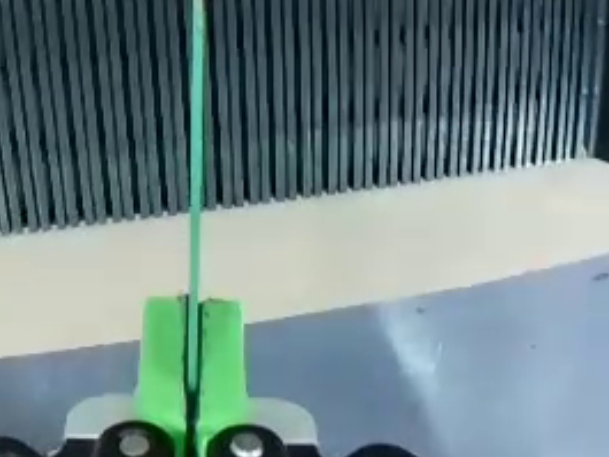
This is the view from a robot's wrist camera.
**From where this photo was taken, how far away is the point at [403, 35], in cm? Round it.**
46 cm

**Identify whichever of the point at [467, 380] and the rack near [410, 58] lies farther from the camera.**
the point at [467, 380]

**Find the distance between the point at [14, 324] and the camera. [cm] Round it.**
48 cm

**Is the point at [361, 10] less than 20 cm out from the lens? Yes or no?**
no

